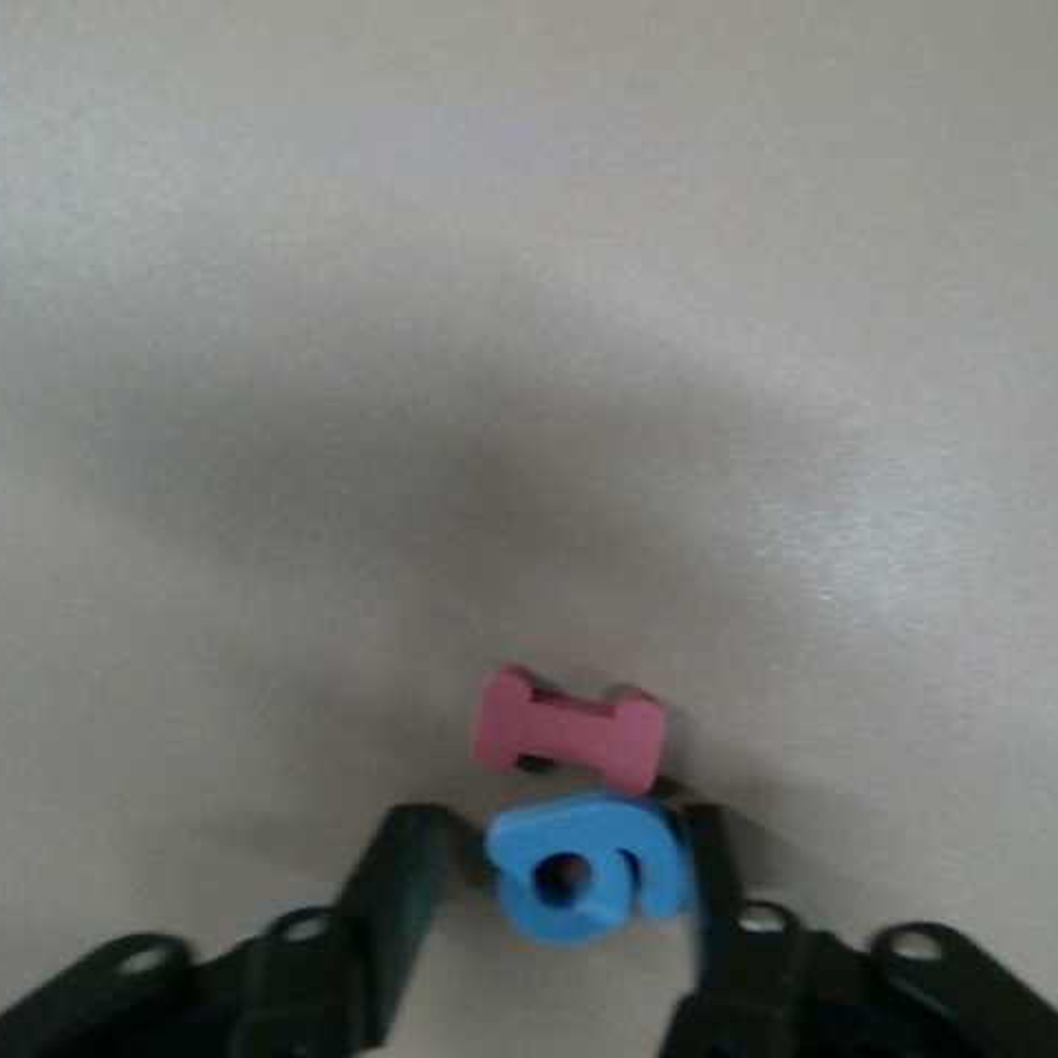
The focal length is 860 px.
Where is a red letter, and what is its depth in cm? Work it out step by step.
Pixel: (567, 732)
Endpoints: (480, 712), (661, 750)
Size in pixels = sqrt((661 - 480)**2 + (750 - 712)**2) = 185 px
Actual size ~ 3.0 cm
Depth = focal length * actual size / size in pixels = 860 * 3.0 / 185 = 13.9 cm
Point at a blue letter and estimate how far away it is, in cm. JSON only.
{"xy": [587, 867], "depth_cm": 14.6}
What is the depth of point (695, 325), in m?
0.145
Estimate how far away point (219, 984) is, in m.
0.110
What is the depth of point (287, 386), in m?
0.146
